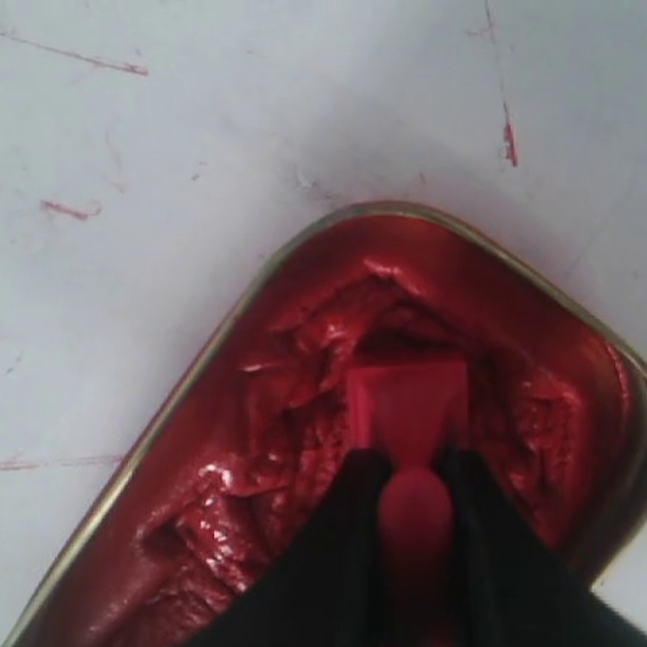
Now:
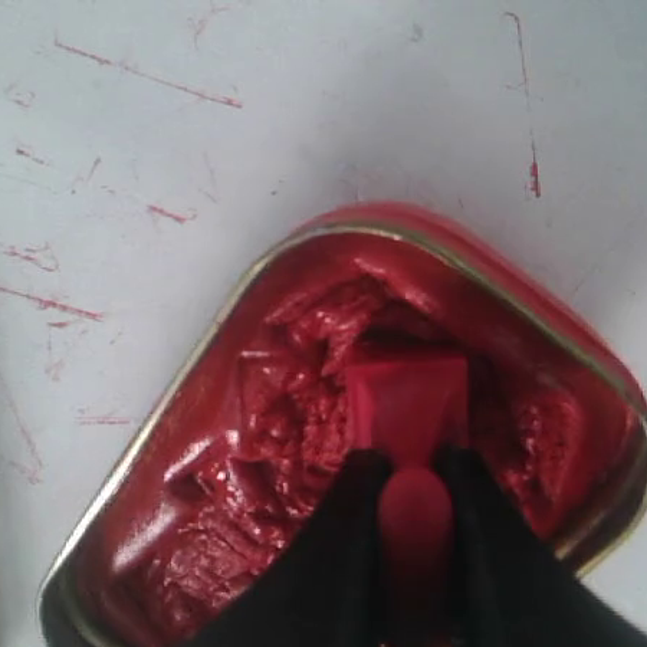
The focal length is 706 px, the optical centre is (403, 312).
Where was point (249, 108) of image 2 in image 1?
[157, 75]
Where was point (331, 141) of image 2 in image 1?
[261, 111]
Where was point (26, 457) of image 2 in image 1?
out of view
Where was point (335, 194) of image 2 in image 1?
[271, 176]
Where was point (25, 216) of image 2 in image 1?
out of view
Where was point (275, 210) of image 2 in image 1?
[198, 199]
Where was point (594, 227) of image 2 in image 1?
[585, 199]
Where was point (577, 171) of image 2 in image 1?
[560, 133]
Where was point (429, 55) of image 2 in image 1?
out of view
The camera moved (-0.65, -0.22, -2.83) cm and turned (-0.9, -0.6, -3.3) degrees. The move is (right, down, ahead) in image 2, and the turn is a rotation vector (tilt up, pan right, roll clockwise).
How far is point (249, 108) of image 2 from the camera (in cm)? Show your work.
Match in image 1: (157, 75)
Lens distortion: small
Corrected for the turn = (157, 75) rotated by (0.9, 0.6, 3.3) degrees = (178, 50)
Disparity in x = 178 − 249 = -71 px
Pixels from centre = 178 − 403 = -225 px
Depth = (focal length × move right − pixels from centre × move ahead) / disparity = (706 × (-0.65) − (-225) × (-2.83)) / (-71) = (-458.9 − 636.75) / (-71) = -1095.65 / (-71) = 15.4 cm
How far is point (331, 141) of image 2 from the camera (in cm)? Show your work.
Match in image 1: (261, 111)
Lens distortion: small
Corrected for the turn = (261, 111) rotated by (0.9, 0.6, 3.3) degrees = (280, 92)
Disparity in x = 280 − 331 = -51 px
Pixels from centre = 280 − 403 = -123 px
Depth = (focal length × move right − pixels from centre × move ahead) / disparity = (706 × (-0.65) − (-123) × (-2.83)) / (-51) = (-458.9 − 348.09) / (-51) = -806.99 / (-51) = 15.8 cm
